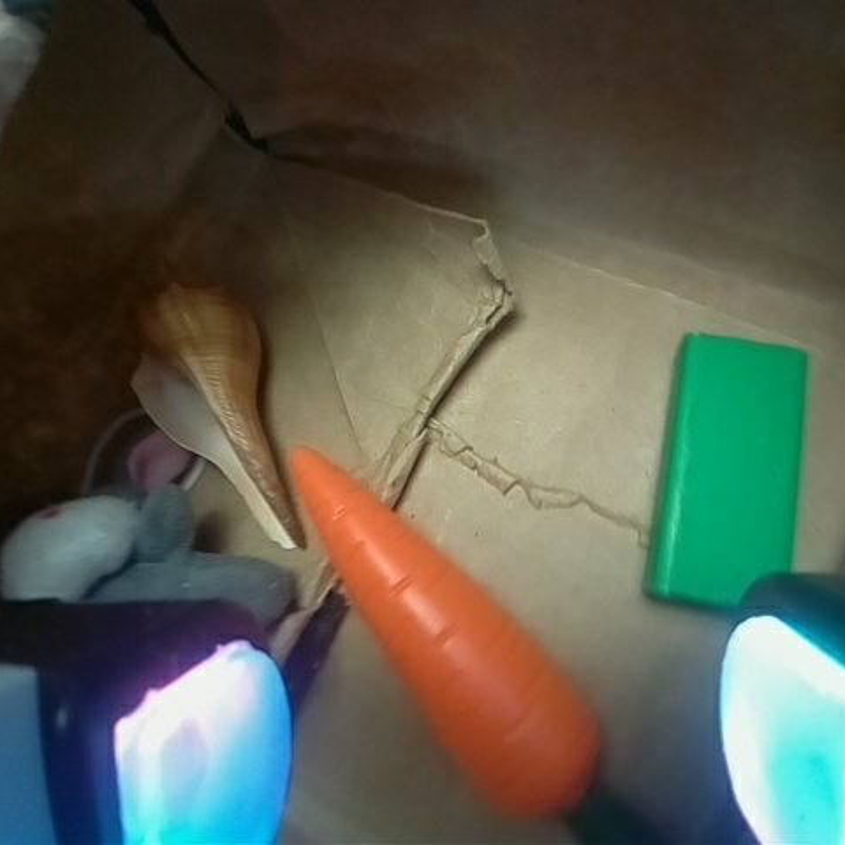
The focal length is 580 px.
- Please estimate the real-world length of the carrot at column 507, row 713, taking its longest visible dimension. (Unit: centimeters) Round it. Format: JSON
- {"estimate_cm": 10}
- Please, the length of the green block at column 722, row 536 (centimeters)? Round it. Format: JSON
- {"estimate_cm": 6}
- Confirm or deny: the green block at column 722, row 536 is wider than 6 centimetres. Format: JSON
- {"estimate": false}
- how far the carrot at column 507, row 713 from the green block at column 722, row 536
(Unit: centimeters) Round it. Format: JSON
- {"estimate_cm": 6}
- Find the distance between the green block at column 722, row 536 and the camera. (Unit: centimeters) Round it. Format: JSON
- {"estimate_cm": 13}
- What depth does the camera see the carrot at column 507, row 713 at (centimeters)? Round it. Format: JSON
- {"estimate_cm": 12}
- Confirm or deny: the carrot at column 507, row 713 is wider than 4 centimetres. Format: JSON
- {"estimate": false}
